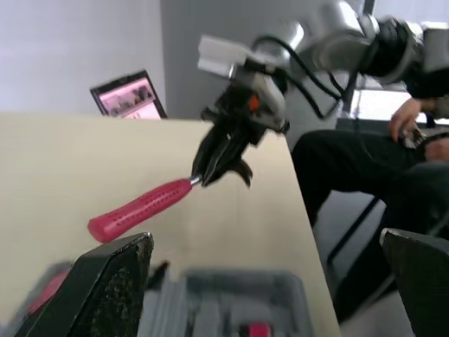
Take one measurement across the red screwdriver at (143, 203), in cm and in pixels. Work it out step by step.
Actual span ≈ 1.9 cm
Edge pixels: (140, 196), (150, 216)
Apparent span = √((150 - 140)² + (216 - 196)²) = 22 px
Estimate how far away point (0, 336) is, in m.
0.25
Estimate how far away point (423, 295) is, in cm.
8.3
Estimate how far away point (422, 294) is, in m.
0.08
